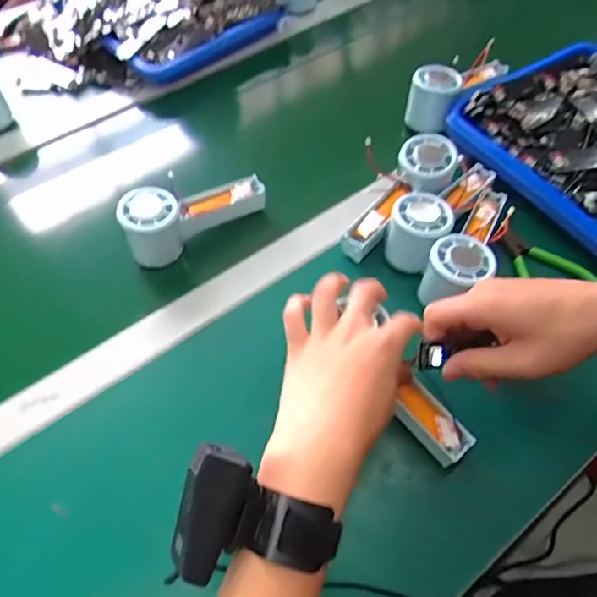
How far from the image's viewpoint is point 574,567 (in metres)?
0.471

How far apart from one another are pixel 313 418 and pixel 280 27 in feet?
2.288

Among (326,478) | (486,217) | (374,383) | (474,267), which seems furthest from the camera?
(486,217)

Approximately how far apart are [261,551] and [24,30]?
2.566 feet

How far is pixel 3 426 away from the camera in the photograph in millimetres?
423

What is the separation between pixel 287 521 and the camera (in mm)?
267

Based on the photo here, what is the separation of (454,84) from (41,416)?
55.4cm

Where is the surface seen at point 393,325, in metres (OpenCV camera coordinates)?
(0.066, 0.019, 0.346)

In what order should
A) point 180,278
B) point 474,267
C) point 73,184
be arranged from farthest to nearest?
point 73,184 > point 180,278 > point 474,267

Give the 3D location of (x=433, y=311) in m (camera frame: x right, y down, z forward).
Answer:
(0.099, 0.010, 0.365)

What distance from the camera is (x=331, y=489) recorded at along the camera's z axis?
29.0 centimetres

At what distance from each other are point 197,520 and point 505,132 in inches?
19.88

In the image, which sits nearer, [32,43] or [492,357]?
[492,357]

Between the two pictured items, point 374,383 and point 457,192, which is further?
point 457,192

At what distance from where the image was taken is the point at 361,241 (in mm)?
478

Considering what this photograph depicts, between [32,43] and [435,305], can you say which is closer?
[435,305]

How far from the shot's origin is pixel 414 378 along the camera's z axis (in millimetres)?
398

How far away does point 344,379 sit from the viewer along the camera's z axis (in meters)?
0.318

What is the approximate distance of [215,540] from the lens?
273 mm

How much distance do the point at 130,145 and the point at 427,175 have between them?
1224mm

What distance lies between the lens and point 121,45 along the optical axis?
2.124ft

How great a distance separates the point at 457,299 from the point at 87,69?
0.616 m

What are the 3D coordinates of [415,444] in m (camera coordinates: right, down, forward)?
(0.095, 0.118, 0.403)
